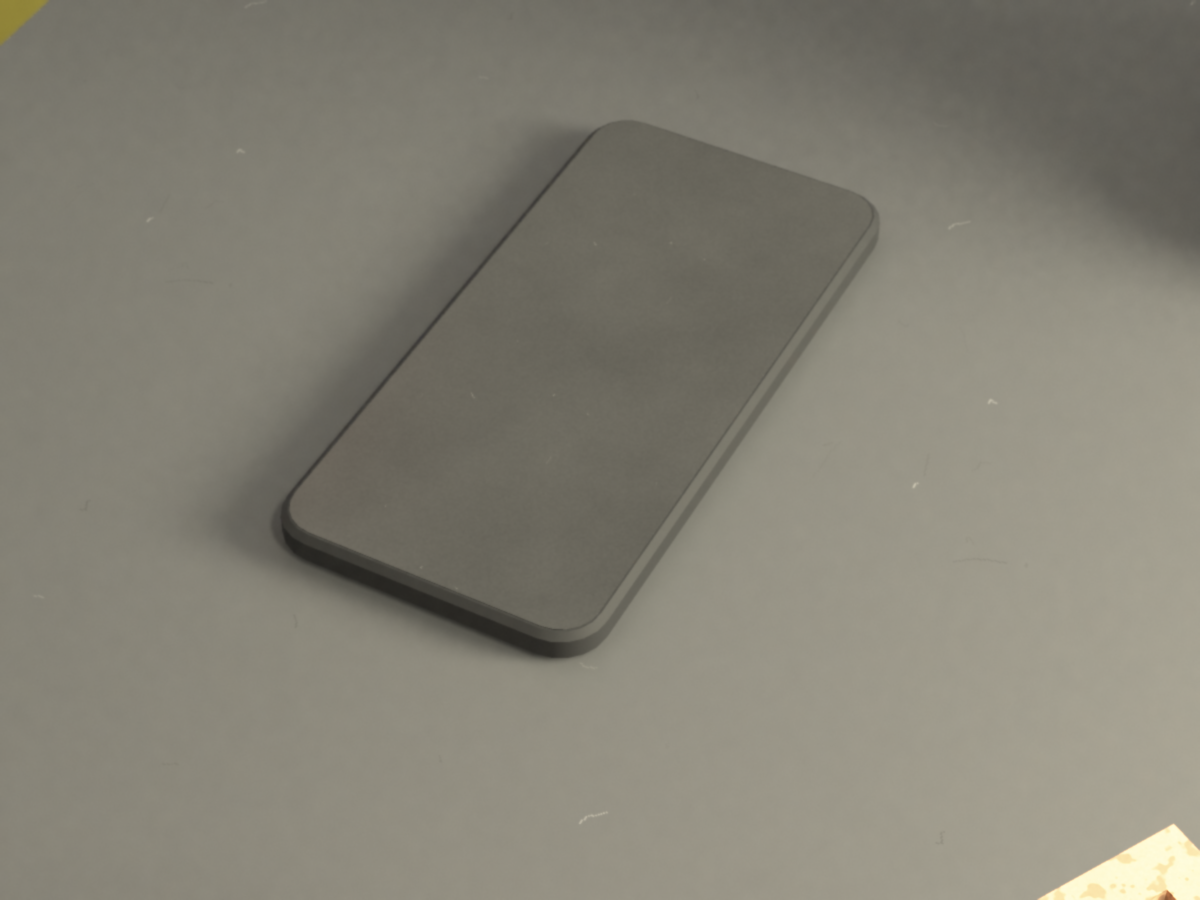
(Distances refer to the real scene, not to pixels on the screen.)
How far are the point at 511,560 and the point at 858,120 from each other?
0.178 m

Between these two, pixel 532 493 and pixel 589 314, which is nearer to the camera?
pixel 532 493

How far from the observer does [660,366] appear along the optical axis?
23.83 inches

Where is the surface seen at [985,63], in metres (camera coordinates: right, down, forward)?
(0.099, -0.099, 0.697)

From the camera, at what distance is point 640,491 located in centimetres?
57.8

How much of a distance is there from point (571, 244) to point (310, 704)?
142 millimetres

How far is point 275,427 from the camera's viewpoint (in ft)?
1.977

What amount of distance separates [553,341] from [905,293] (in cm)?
8.6

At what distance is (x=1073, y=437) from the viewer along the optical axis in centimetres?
60.2

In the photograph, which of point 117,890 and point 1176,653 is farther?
point 1176,653

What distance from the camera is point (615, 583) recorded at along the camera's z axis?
0.560 metres

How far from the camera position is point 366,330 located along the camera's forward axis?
2.051 feet

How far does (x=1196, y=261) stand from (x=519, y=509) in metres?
0.182

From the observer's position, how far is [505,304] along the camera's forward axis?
619 millimetres

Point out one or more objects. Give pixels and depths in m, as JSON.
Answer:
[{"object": "phone", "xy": [583, 388], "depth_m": 0.600}]

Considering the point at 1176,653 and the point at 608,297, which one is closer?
the point at 1176,653

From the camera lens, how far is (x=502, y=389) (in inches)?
23.61

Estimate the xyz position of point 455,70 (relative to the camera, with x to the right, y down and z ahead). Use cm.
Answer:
(-3.7, -9.7, 69.4)
